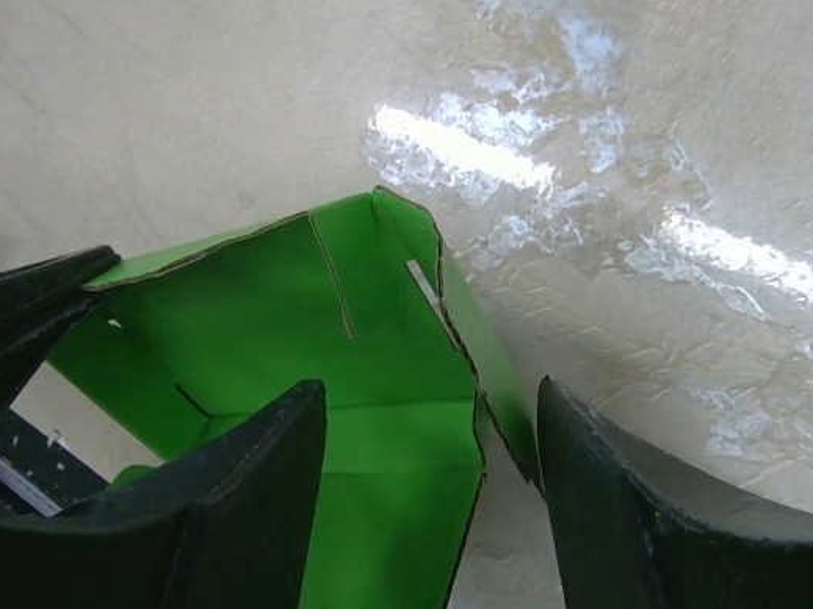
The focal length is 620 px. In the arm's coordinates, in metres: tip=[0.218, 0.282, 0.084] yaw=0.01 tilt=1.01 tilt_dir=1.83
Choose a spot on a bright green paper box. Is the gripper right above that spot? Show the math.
Bright green paper box: pixel (378, 298)
Where the gripper would land: (474, 389)
Error right in the image ~ -0.013 m
Error up in the image ~ 0.024 m
Image right, in the arm's axes = (cos(yaw), sin(yaw)) = (cos(0.01), sin(0.01)) = (1.000, 0.010)
Image up, in the arm's axes = (-sin(yaw), cos(yaw)) = (-0.010, 1.000)
Move = error right * image right + error up * image up = -0.013 * (1.000, 0.010) + 0.024 * (-0.010, 1.000) = (-0.013, 0.024) m
Target = tip + move = (0.218, 0.282) + (-0.013, 0.024) = (0.205, 0.306) m
Length of the move = sqrt((-0.013)**2 + 0.024**2) = 0.027 m
Lined up (within 0.02 m)? 0.027 >= 0.02, so no
